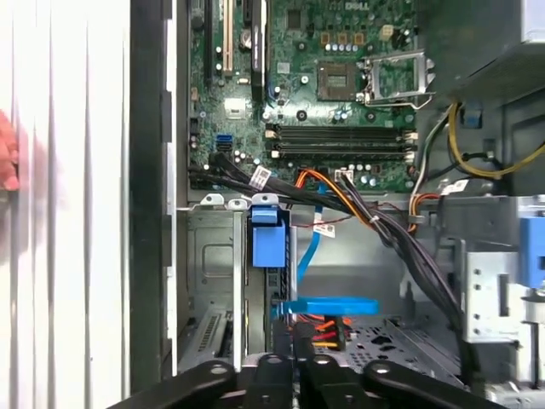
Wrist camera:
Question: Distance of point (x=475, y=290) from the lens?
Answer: Its depth is about 8.8 in.

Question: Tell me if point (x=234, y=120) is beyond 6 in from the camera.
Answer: yes

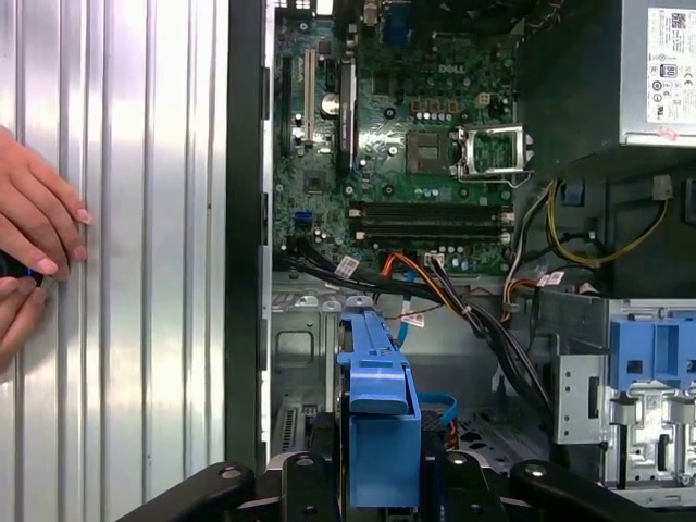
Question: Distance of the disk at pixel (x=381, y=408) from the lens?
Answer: Its depth is about 5.0 in.

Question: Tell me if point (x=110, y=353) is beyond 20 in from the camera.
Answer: no

